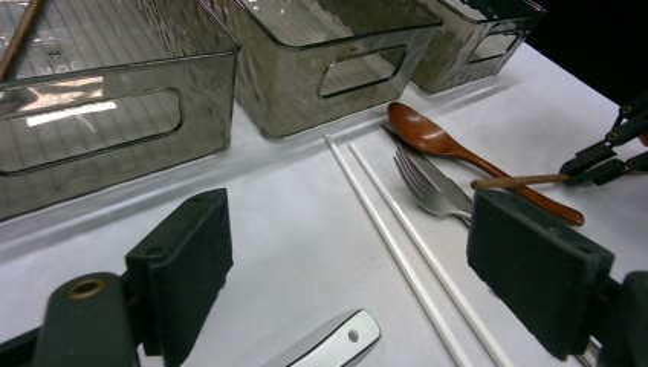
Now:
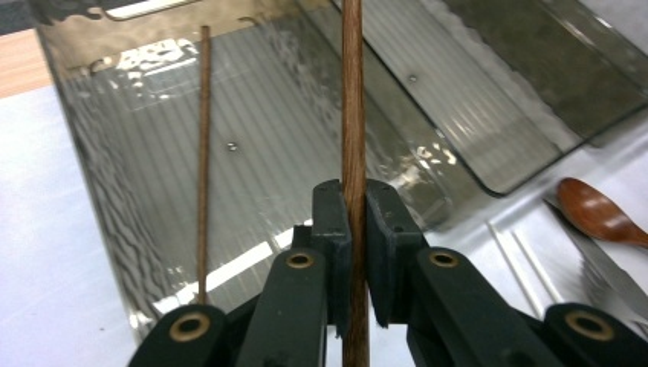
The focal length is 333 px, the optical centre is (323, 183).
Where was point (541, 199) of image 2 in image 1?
[379, 125]
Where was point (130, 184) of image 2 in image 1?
out of view
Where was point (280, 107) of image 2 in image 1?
[121, 32]
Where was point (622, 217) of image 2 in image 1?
[444, 134]
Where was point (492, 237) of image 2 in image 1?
[328, 148]
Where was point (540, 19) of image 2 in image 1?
out of view
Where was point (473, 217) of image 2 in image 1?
[310, 131]
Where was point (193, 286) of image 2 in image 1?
out of view
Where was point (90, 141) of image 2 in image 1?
out of view
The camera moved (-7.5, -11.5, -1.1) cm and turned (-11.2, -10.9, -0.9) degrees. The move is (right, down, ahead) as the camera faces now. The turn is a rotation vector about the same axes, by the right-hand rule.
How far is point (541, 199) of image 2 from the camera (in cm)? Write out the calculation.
Same point in image 1: (379, 125)
Lens distortion: small
With the camera's turn undone = (379, 125) rotated by (11.2, 10.9, 0.9) degrees = (454, 51)
Disparity in y = 51 - 199 = -148 px
Pixels from centre = 51 - 183 = -132 px
Depth = (focal length * move down - pixels from centre * move ahead) / disparity = (333 * (-11.5) - (-132) * (-1.1)) / (-148) = (-3829.5 - 145.2) / (-148) = -3974.7 / (-148) = 26.9 cm
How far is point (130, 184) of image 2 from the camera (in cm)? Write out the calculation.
Same point in image 1: out of view, so can't triangulate
Depth by eye: about 23.2 cm
